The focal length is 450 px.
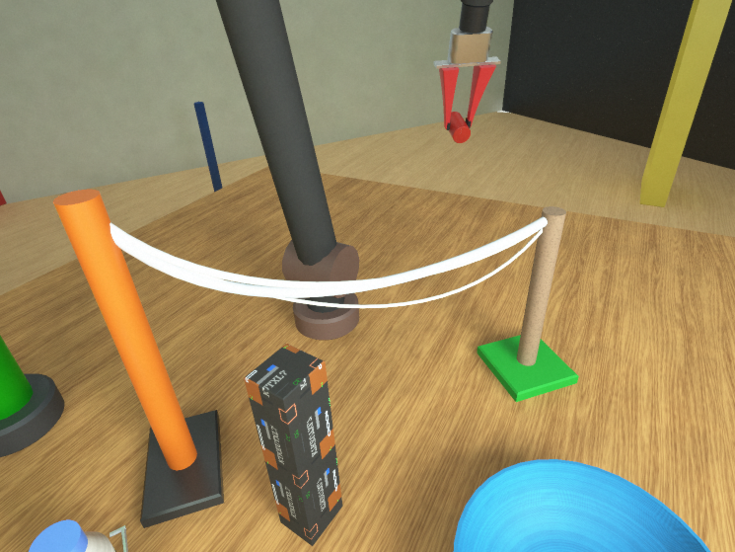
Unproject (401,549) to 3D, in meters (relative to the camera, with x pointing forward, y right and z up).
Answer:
(0.383, 0.028, -0.230)

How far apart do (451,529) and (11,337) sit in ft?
2.120

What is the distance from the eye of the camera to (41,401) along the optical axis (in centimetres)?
49.7

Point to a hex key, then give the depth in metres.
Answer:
[123, 539], 0.398 metres

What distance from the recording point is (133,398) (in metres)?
0.542

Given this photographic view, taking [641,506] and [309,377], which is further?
[641,506]

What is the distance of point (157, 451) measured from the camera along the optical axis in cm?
45.9

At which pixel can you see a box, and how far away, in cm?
(297, 438), 32.1 cm

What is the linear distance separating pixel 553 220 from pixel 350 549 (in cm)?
34.8

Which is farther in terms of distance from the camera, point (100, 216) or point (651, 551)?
point (651, 551)

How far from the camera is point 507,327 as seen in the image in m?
0.622

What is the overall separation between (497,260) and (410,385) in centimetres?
33.0

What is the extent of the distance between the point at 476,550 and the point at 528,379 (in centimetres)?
21.4

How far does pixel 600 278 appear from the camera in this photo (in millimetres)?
712

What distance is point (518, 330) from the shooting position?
0.615 metres

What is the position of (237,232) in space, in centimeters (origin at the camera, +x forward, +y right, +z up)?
(90.5, -25.9, 8.6)

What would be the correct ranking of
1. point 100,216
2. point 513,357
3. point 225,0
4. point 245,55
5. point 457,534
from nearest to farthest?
point 100,216 → point 457,534 → point 225,0 → point 245,55 → point 513,357

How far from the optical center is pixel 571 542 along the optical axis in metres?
0.376

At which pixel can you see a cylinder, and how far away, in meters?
(459,128), 0.878 meters

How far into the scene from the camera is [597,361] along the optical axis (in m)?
0.558
